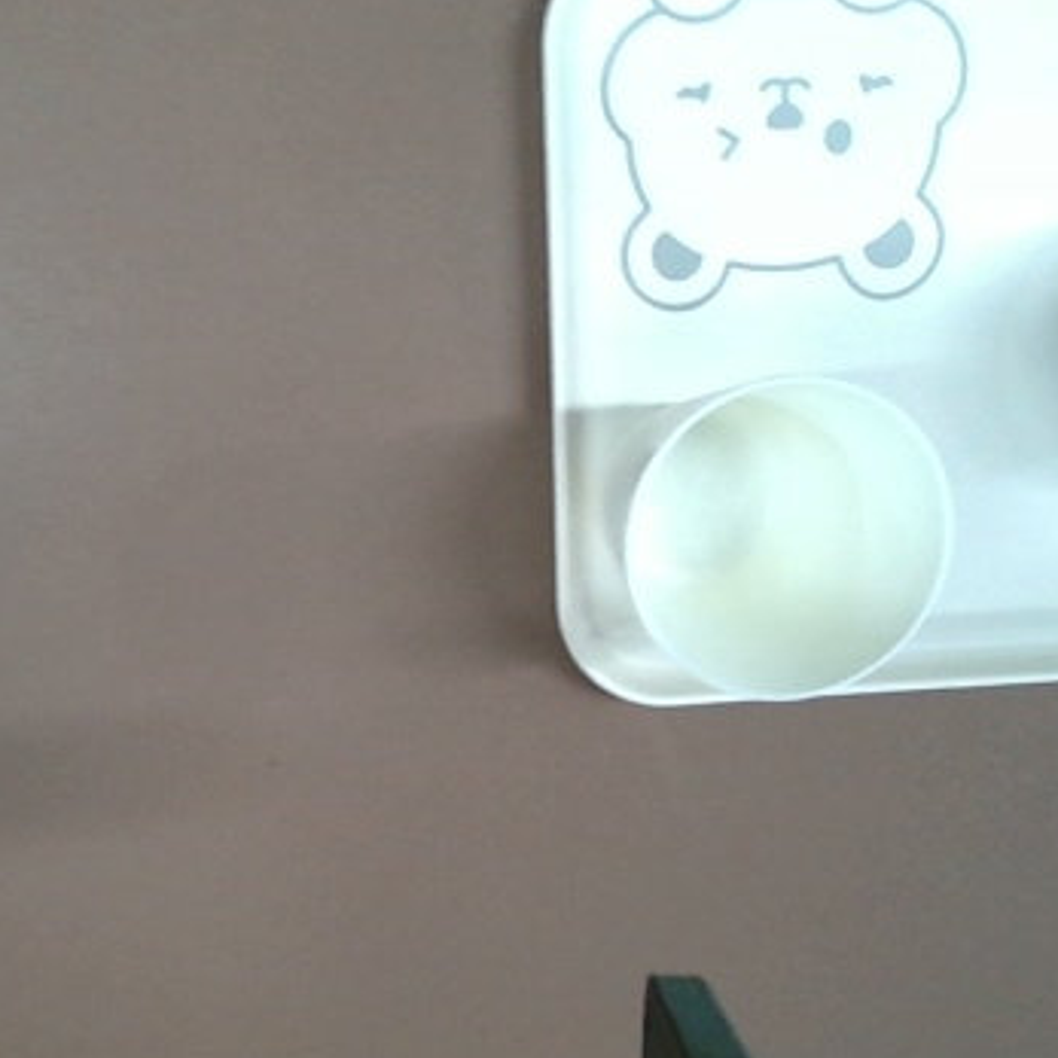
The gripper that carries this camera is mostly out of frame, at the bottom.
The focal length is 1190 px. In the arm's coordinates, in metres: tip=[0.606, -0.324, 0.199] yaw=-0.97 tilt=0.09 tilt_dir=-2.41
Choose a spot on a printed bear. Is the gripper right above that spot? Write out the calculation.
Printed bear: pixel (782, 114)
Spot straight below the gripper: (328, 680)
Gap right in the picture ≈ 0.133 m
Gap up in the picture ≈ 0.162 m
Picture right, in the arm's axes = (cos(yaw), sin(yaw)) = (cos(-0.97), sin(-0.97)) = (0.565, -0.825)
Picture up, in the arm's axes = (-sin(yaw), cos(yaw)) = (0.825, 0.565)
Move = gap right · picture right + gap up · picture up = 0.133 · (0.565, -0.825) + 0.162 · (0.825, 0.565) = (0.209, -0.018) m
Goal = tip + move = (0.606, -0.324) + (0.209, -0.018) = (0.815, -0.342) m
Length of the move = √(0.209² + (-0.018)²) = 0.210 m
Lined up (within 0.02 m)? 0.210 ≥ 0.02, so no
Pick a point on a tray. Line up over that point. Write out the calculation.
Tray: pixel (1047, 89)
Spot straight below the gripper: (328, 680)
Gap right in the picture ≈ 0.208 m
Gap up in the picture ≈ 0.168 m
Picture right, in the arm's axes = (cos(yaw), sin(yaw)) = (cos(-0.97), sin(-0.97)) = (0.565, -0.825)
Picture up, in the arm's axes = (-sin(yaw), cos(yaw)) = (0.825, 0.565)
Move = gap right · picture right + gap up · picture up = 0.208 · (0.565, -0.825) + 0.168 · (0.825, 0.565) = (0.256, -0.077) m
Goal = tip + move = (0.606, -0.324) + (0.256, -0.077) = (0.862, -0.401) m
Length of the move = √(0.256² + (-0.077)²) = 0.267 m
Lined up before moving (within 0.02 m)? 0.267 ≥ 0.02, so no
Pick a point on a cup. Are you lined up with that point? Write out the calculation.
Cup: pixel (791, 501)
Spot straight below the gripper: (328, 680)
Gap right in the picture ≈ 0.140 m
Gap up in the picture ≈ 0.052 m
Picture right, in the arm's axes = (cos(yaw), sin(yaw)) = (cos(-0.97), sin(-0.97)) = (0.565, -0.825)
Picture up, in the arm's axes = (-sin(yaw), cos(yaw)) = (0.825, 0.565)
Move = gap right · picture right + gap up · picture up = 0.140 · (0.565, -0.825) + 0.052 · (0.825, 0.565) = (0.122, -0.086) m
Goal = tip + move = (0.606, -0.324) + (0.122, -0.086) = (0.728, -0.410) m
Length of the move = √(0.122² + (-0.086)²) = 0.149 m
Lined up (within 0.02 m)? 0.149 ≥ 0.02, so no
